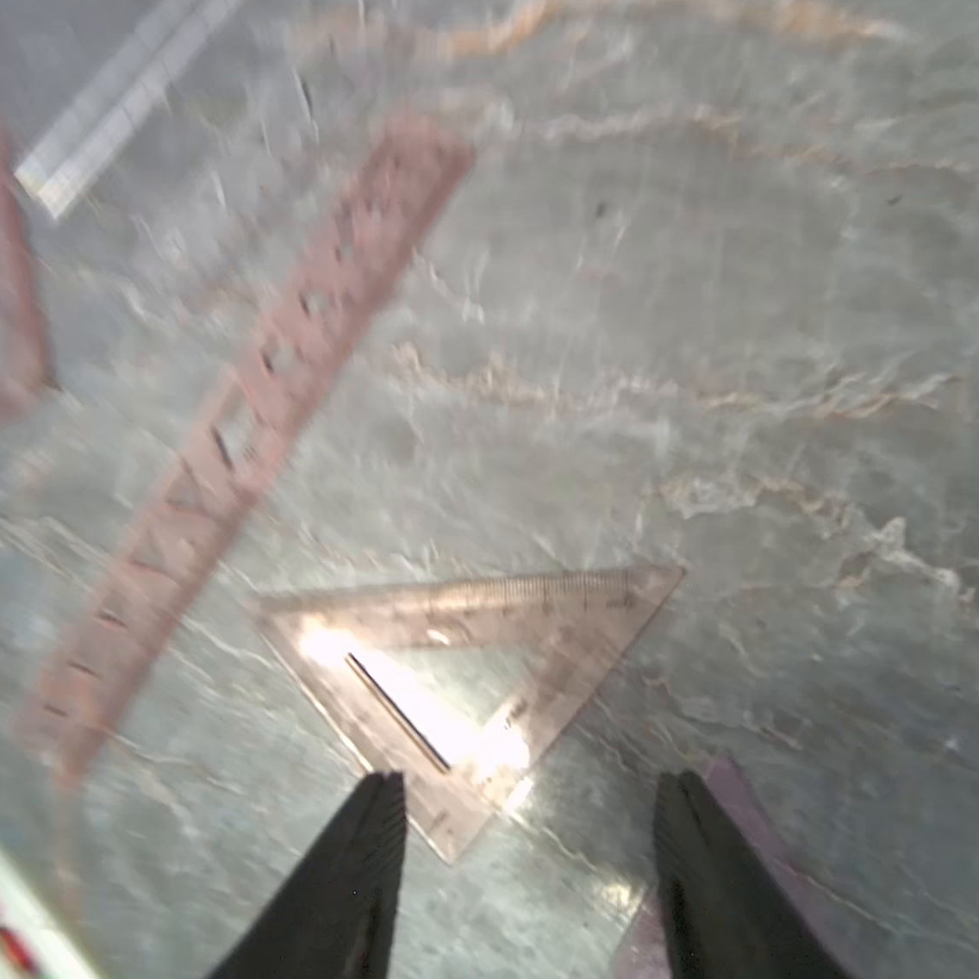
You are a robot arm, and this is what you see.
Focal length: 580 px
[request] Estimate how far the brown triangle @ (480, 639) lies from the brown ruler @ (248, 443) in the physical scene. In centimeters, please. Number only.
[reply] 8.8
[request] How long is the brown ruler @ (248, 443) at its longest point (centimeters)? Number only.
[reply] 20.9
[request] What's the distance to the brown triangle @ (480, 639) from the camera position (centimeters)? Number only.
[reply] 14.7
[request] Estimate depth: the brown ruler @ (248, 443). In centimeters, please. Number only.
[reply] 17.1
